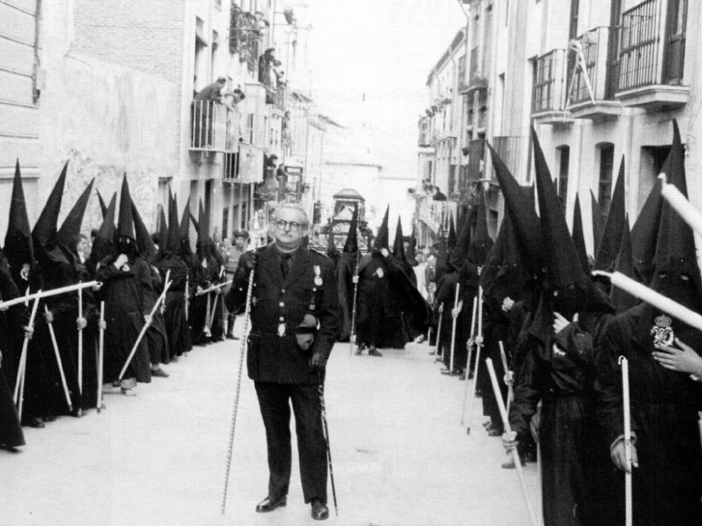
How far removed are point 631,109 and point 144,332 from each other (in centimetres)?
805

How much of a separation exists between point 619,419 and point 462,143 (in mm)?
33566

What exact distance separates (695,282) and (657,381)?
63 cm

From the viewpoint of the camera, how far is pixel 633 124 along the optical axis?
15.9m

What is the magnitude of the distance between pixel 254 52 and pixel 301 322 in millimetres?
32337

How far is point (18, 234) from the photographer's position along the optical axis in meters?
9.57

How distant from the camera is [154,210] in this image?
23488 millimetres

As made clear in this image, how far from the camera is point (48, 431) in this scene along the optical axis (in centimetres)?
996

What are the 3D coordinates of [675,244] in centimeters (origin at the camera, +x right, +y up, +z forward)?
(179, 10, 602)

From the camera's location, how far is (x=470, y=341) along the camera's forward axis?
12.0 metres

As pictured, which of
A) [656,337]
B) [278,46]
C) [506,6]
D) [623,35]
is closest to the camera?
[656,337]

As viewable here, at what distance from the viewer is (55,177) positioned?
16.3 metres

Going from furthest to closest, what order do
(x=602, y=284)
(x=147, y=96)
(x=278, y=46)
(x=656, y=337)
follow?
1. (x=278, y=46)
2. (x=147, y=96)
3. (x=602, y=284)
4. (x=656, y=337)

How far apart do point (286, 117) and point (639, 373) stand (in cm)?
4844

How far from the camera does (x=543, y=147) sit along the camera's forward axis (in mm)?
22089

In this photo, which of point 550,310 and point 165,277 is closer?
point 550,310

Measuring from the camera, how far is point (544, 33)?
23.3 metres

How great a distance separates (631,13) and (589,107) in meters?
2.01

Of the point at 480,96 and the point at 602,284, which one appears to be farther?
the point at 480,96

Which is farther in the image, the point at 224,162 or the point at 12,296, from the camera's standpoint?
the point at 224,162

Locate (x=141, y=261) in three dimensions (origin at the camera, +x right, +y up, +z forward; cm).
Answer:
(-240, 2, 1244)

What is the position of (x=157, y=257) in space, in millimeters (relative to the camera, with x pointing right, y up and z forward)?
(-2700, 81, 15178)

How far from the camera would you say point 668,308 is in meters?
2.56
